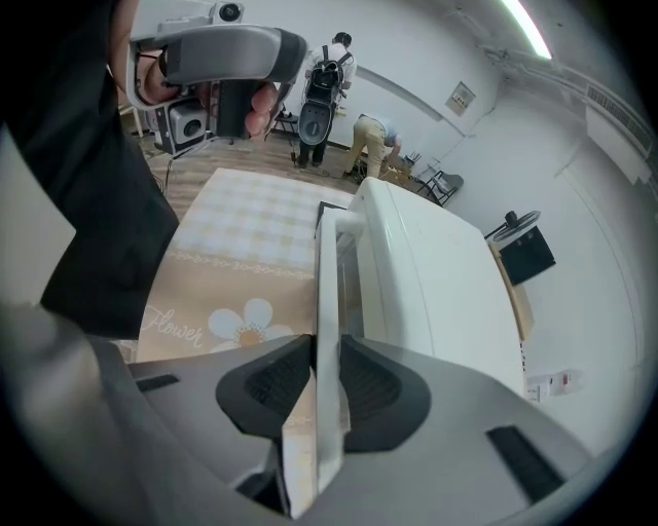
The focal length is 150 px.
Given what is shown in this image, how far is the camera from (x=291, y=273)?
1.198ft

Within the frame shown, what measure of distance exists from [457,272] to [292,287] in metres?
0.310

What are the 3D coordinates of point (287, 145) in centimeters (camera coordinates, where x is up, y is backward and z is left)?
(184.5, -208.5, 65.0)

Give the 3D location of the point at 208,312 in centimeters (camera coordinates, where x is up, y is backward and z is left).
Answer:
(-10.4, -26.5, 24.6)

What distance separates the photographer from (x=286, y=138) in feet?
7.257

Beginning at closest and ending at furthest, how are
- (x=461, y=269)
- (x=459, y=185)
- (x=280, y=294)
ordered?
(x=461, y=269), (x=280, y=294), (x=459, y=185)

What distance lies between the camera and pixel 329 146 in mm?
2472

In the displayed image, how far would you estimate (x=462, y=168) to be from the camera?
7.042ft

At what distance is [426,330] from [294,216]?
0.438 meters

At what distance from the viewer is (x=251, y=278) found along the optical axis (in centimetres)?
32.9

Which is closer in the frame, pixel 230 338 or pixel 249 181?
pixel 230 338

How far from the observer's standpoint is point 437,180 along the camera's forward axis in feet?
7.667

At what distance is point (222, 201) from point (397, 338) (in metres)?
0.523

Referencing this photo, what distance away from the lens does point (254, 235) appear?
0.380 metres

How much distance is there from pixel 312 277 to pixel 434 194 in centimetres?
358.4

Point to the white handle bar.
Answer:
(329, 299)

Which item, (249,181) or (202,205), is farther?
(249,181)

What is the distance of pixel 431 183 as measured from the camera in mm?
2750
